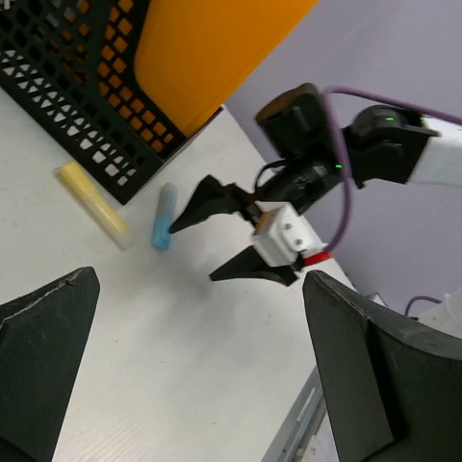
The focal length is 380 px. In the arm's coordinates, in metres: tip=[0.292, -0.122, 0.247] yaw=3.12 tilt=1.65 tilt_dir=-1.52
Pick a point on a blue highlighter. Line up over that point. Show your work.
Blue highlighter: at (164, 219)
Where the gripper would land: (4, 428)
Offset right in the image ≈ 0.092 m
Offset up in the image ≈ 0.272 m
Image right, in the arm's axes = (cos(yaw), sin(yaw)) = (cos(3.12), sin(3.12)) = (-1.000, 0.022)
Image up, in the arm's axes = (-sin(yaw), cos(yaw)) = (-0.022, -1.000)
Move = offset right × image right + offset up × image up = 0.092 × (-1.000, 0.022) + 0.272 × (-0.022, -1.000) = (-0.098, -0.270) m
Goal = tip + move = (0.292, -0.122) + (-0.098, -0.270) = (0.194, -0.392) m
Distance to move = √((-0.098)² + (-0.270)²) = 0.287 m
Lined up before moving (within 0.02 m)? 0.287 ≥ 0.02, so no
